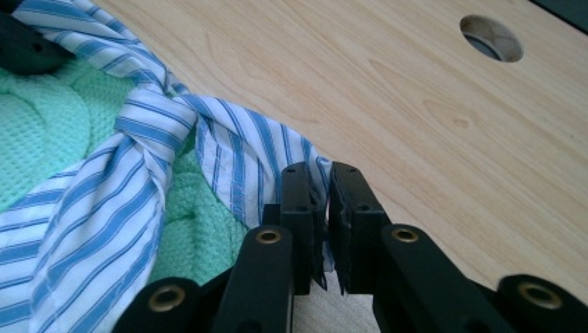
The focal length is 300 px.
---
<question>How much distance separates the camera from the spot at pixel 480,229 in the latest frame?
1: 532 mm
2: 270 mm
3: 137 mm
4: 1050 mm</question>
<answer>3</answer>
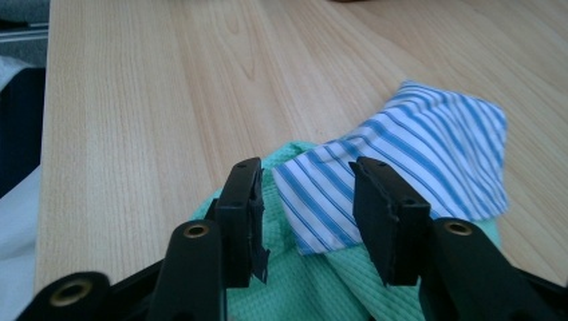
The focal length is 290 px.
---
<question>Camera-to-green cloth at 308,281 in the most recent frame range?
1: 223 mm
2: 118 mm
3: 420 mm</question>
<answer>2</answer>
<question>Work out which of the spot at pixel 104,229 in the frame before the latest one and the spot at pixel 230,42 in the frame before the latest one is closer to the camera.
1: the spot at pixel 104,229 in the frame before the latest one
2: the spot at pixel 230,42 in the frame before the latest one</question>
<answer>1</answer>
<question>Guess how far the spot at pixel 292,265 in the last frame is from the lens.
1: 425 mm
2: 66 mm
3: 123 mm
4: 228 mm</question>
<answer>3</answer>
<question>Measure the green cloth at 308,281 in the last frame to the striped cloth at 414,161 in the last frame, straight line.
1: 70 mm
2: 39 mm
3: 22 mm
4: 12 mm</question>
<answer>1</answer>
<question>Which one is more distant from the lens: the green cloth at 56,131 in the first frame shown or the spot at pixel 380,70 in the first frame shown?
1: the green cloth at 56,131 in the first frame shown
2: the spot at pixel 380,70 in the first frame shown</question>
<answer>2</answer>
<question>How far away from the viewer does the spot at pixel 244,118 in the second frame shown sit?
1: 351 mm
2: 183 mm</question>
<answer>2</answer>
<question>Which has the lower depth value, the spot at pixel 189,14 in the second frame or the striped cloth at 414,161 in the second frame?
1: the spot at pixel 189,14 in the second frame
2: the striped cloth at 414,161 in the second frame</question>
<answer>2</answer>
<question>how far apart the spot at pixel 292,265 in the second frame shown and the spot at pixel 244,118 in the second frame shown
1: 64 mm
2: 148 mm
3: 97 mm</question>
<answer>3</answer>
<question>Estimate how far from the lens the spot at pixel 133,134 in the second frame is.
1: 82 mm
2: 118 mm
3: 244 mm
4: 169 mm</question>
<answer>4</answer>
